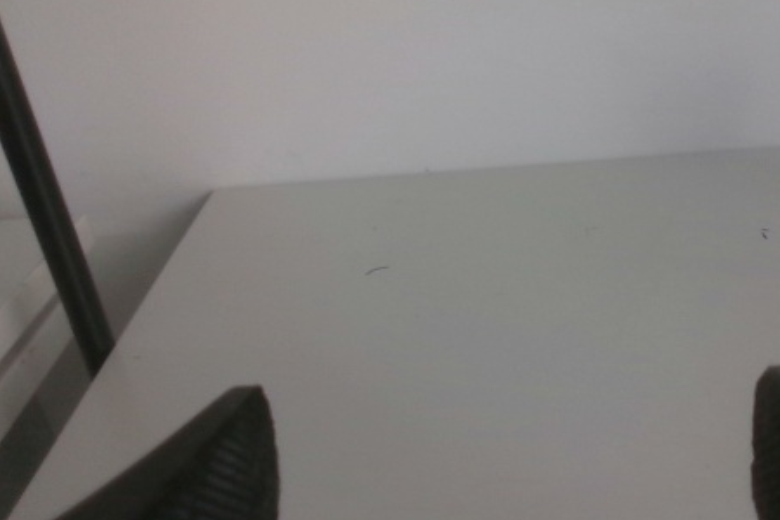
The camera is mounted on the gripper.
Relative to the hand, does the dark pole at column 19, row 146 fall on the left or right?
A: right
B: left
B
